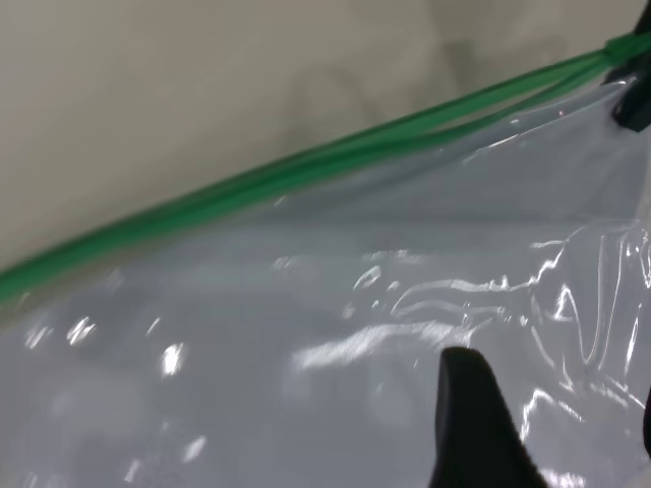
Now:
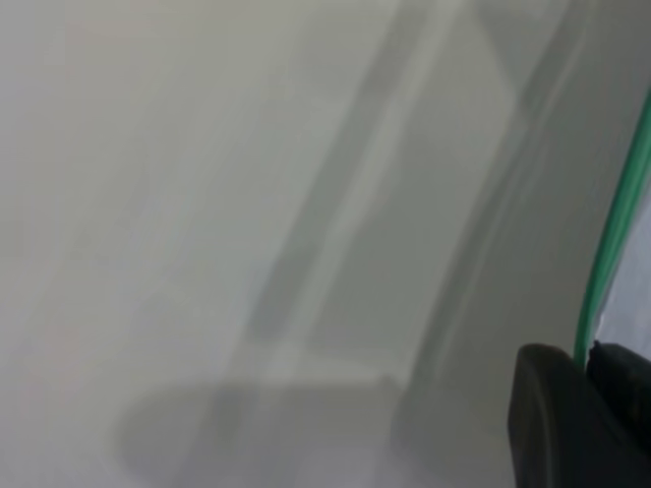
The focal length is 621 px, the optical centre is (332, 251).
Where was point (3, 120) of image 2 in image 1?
out of view
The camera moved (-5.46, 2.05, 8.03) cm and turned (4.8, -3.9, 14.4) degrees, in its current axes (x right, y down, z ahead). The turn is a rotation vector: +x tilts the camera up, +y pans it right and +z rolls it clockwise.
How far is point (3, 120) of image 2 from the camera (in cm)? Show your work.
In image 1: out of view, so can't triangulate
Estimated depth ≈ 22.4 cm
